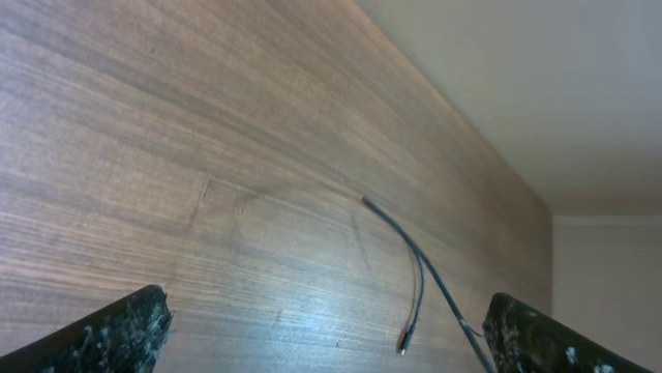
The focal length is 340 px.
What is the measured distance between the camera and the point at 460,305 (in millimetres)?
535

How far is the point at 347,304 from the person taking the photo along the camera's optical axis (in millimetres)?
365

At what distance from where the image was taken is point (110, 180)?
0.741 ft

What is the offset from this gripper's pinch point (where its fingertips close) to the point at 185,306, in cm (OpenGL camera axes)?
(-10.9, -5.6, -15.6)

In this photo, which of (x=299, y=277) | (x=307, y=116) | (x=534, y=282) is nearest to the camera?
(x=299, y=277)

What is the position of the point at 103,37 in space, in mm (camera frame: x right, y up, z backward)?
(-159, 104, -231)

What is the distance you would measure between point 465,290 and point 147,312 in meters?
0.555

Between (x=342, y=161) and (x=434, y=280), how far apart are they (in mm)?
241

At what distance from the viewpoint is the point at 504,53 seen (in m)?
0.457

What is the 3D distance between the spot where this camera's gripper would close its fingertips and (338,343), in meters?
0.287

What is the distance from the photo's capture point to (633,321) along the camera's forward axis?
74.7cm

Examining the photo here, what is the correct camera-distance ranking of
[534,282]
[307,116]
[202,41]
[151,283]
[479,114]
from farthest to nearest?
[534,282], [479,114], [307,116], [202,41], [151,283]

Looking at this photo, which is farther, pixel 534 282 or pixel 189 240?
pixel 534 282

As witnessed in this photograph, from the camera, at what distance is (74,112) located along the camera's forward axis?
216 mm

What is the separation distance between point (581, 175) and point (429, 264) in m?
0.476

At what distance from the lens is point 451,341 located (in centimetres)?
50.5

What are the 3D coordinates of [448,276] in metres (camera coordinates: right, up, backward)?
(0.180, -0.136, -0.516)

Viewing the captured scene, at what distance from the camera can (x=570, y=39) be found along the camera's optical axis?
413 millimetres

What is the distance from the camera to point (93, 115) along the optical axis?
0.223m

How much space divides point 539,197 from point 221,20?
2.841 feet

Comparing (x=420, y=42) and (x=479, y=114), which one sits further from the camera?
(x=479, y=114)

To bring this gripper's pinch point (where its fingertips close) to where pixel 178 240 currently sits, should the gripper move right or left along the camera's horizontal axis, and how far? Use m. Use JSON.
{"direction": "left", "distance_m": 0.115}

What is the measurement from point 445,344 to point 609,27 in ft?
1.506

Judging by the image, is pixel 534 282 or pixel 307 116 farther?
pixel 534 282

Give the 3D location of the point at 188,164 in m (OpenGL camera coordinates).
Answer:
(-0.112, 0.018, -0.263)

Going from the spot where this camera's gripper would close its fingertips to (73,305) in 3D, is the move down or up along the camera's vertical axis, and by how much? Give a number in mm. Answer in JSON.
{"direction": "down", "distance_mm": 39}

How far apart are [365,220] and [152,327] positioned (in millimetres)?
323
